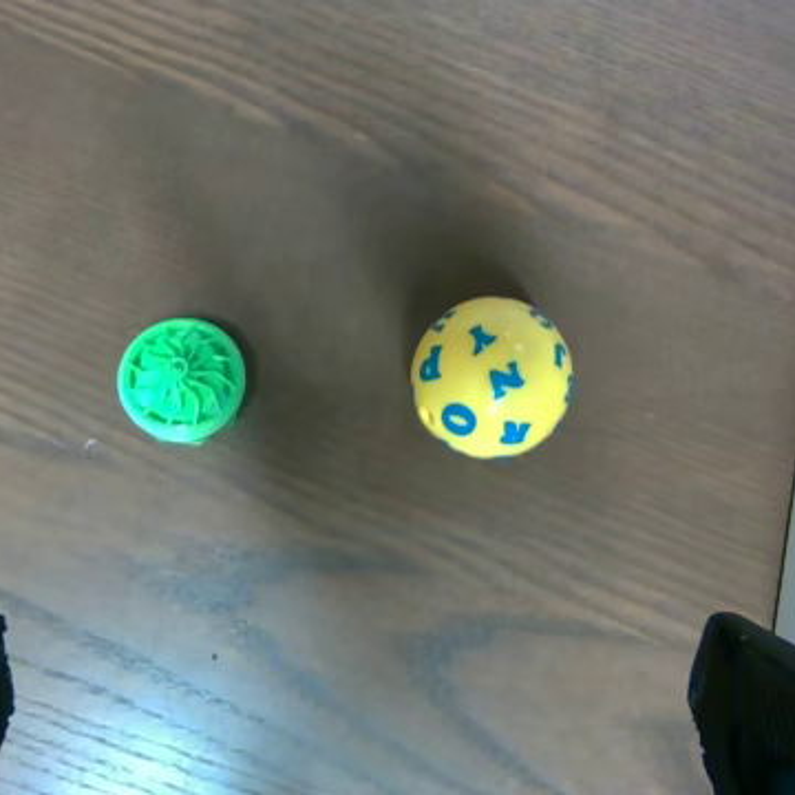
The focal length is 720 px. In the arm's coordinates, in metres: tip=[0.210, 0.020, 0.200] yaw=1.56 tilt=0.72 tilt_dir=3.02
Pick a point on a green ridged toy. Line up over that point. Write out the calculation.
Green ridged toy: pixel (179, 380)
Spot straight below the gripper: (286, 605)
Gap right in the image ~ -0.047 m
Gap up in the image ~ 0.087 m
Image right, in the arm's axes = (cos(yaw), sin(yaw)) = (cos(1.56), sin(1.56)) = (0.011, 1.000)
Image up, in the arm's axes = (-sin(yaw), cos(yaw)) = (-1.000, 0.011)
Move = gap right * image right + gap up * image up = -0.047 * (0.011, 1.000) + 0.087 * (-1.000, 0.011) = (-0.088, -0.046) m
Goal = tip + move = (0.210, 0.020) + (-0.088, -0.046) = (0.122, -0.026) m
Length of the move = sqrt((-0.088)**2 + (-0.046)**2) = 0.099 m
Lined up before the move (within 0.02 m)? 0.099 >= 0.02, so no
